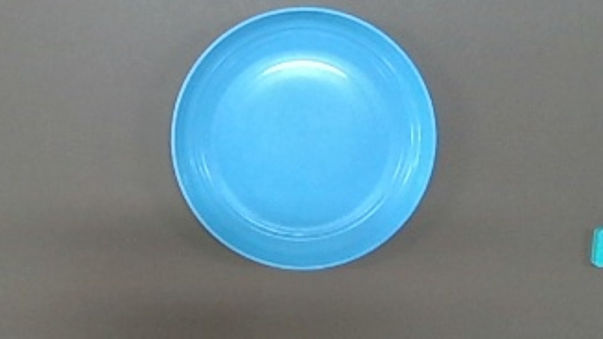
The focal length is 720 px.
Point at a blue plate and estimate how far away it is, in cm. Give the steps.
Position in the image: (305, 139)
Opposite edges: (172, 139), (437, 139)
Apparent size = 437 − 172 = 265 px
Real size ≈ 19.8 cm
Distance = focal length × real size / apparent size = 720 × 19.8 / 265 = 53.8 cm
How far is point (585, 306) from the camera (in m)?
0.570
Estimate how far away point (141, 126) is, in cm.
56.0
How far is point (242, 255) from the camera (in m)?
0.550
